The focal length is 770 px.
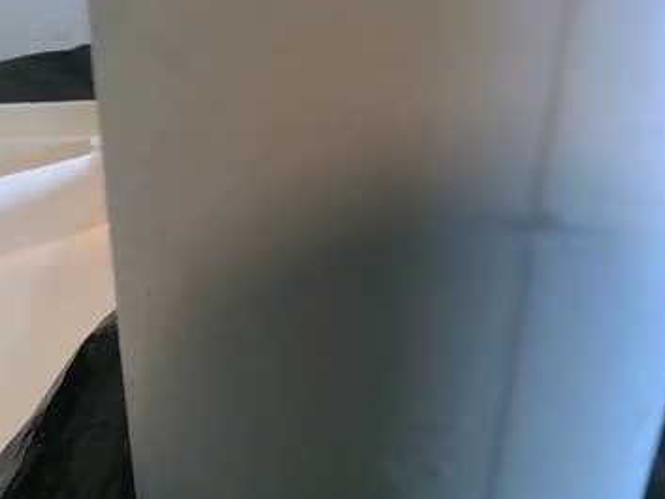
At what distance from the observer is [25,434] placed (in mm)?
67

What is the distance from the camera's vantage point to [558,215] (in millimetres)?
55

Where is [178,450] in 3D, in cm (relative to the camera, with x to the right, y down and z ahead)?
(-1.1, 1.5, 5.6)

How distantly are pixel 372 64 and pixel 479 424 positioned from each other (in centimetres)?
2.7

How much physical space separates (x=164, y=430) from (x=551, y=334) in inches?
1.16

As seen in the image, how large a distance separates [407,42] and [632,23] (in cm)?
1.5

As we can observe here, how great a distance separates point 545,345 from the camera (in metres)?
0.06

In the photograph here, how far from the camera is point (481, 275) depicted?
0.182 feet

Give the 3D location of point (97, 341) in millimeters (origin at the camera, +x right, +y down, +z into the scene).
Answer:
(-23, 9, 72)

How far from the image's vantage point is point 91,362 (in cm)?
6.9

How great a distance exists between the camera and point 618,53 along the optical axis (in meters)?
0.05

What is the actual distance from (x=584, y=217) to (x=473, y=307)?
0.01m

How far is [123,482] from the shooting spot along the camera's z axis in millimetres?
60

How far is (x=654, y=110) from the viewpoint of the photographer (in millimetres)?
53

